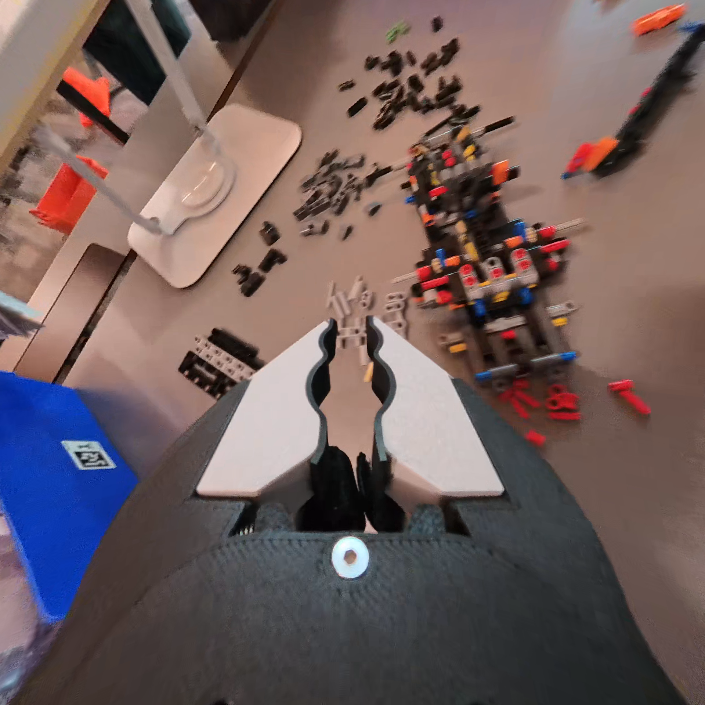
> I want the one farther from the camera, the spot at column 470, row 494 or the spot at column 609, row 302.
The spot at column 609, row 302.
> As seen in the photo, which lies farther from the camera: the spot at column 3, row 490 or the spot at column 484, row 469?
The spot at column 3, row 490.
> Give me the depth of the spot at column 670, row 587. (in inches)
6 inches.
